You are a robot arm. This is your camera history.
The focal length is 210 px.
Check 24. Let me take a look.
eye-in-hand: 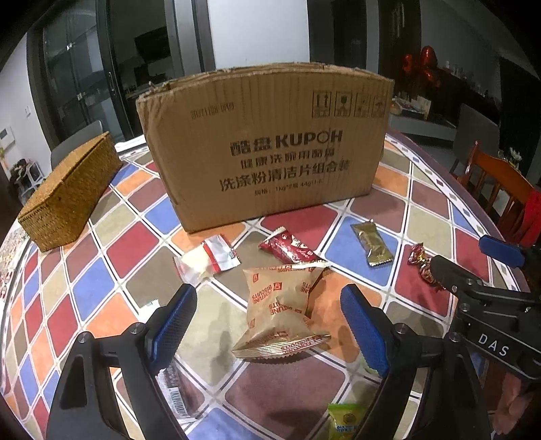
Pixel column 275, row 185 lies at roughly one hundred ninety-nine millimetres from the camera.
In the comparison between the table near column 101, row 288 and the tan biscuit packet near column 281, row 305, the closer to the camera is the tan biscuit packet.
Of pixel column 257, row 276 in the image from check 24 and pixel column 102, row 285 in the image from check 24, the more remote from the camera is pixel column 102, row 285 in the image from check 24.
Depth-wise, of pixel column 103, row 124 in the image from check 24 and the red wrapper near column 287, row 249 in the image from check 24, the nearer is the red wrapper near column 287, row 249 in the image from check 24.
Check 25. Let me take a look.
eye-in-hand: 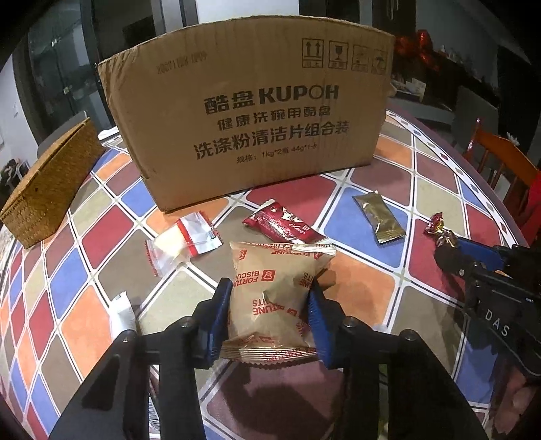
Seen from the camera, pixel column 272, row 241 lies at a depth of one hundred fifty-six millimetres.
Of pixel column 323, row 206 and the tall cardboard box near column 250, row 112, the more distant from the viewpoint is pixel column 323, row 206.
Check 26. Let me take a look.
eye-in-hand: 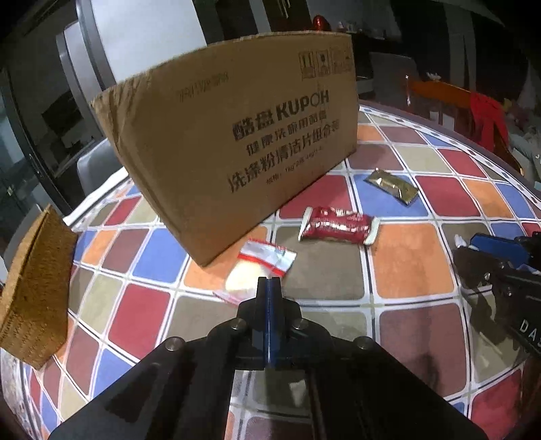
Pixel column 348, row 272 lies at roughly one hundred thirty-eight millimetres from the camera.
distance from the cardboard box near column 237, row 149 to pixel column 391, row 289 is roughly one hundred forty-one millimetres
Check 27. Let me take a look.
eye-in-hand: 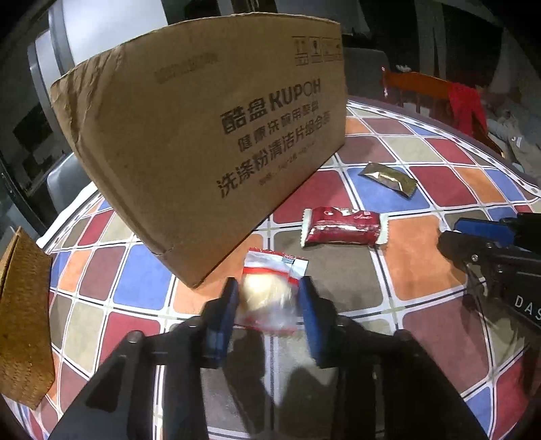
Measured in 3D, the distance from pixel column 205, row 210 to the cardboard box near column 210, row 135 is forty-two millimetres.
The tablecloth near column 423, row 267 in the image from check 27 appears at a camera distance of one hundred fourteen millimetres.
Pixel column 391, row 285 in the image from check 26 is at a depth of one hundred twenty-two millimetres.
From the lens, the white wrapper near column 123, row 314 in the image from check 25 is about one hundred nine millimetres away.
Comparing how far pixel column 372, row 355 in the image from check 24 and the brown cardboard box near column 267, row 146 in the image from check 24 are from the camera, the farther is the brown cardboard box near column 267, row 146 in the image from check 24.
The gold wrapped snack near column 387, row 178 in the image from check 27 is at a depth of one hundred sixty-four millimetres.
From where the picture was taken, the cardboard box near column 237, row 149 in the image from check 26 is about one hundred thirty millimetres away.
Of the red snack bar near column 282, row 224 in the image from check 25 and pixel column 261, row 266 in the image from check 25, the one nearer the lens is pixel column 261, row 266 in the image from check 25.
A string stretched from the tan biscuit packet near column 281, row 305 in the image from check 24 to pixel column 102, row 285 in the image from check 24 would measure two hundred seven millimetres.
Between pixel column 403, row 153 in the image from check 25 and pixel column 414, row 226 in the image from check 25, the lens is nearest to pixel column 414, row 226 in the image from check 25.
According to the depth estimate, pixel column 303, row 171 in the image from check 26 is one hundred eighty-seven millimetres from the camera.
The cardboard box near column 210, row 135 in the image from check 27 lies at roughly ninety-four millimetres from the camera.
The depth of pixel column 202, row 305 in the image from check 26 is one hundred forty-six millimetres.
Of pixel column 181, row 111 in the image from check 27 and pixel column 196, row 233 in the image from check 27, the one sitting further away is pixel column 196, row 233 in the image from check 27.
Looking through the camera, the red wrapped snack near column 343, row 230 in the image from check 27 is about one hundred thirty-one millimetres away.
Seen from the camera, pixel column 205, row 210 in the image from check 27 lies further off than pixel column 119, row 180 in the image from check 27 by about forty-six millimetres.
